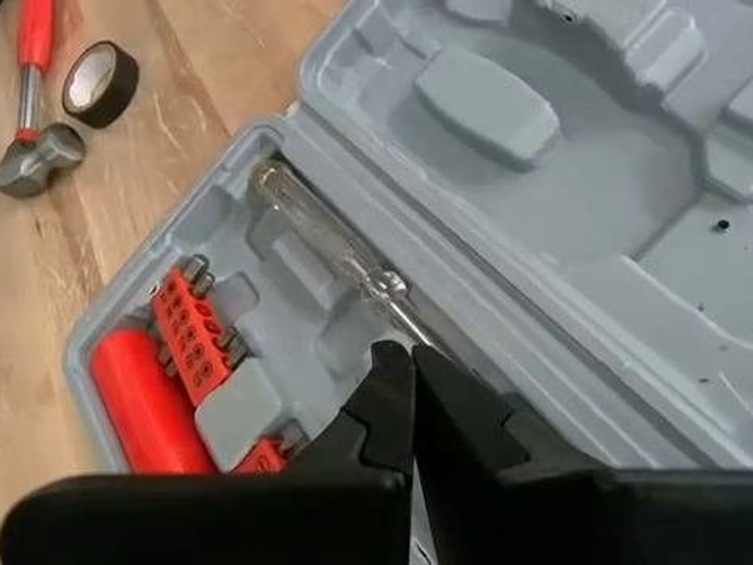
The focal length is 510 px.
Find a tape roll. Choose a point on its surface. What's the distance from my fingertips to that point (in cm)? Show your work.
Where the fingertips would meet: pixel (416, 370), depth ≈ 10.9 cm
Tape roll: pixel (101, 85), depth ≈ 26.1 cm
Ahead = object depth − fingertip depth = 26.1 − 10.9 = 15.2 cm
Right of the fingertips ≈ -14.7 cm
Down from the fingertips ≈ -12.1 cm
Distance = √(ahead² + right² + down²) = √(15.2² + (-14.7)² + (-12.1)²) = 24.4 cm
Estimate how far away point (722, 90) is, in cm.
12.9
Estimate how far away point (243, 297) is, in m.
0.180
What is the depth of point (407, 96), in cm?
17.3
